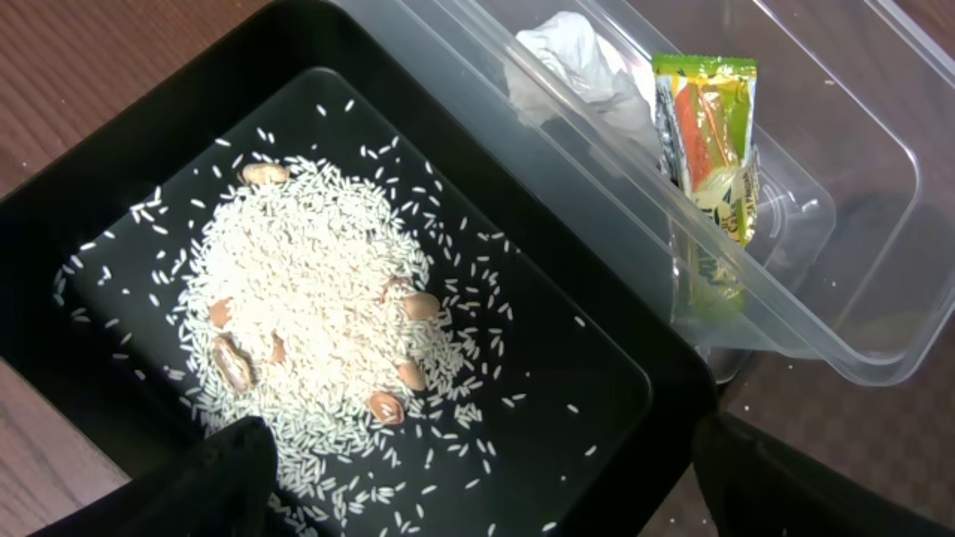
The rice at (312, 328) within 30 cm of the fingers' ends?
yes

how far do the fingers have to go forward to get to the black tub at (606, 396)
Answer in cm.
12 cm

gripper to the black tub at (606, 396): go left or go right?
right

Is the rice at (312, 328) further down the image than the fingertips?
no

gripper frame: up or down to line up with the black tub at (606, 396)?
down

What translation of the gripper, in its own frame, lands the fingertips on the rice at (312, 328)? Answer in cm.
8 cm to the left, 5 cm down, 12 cm forward

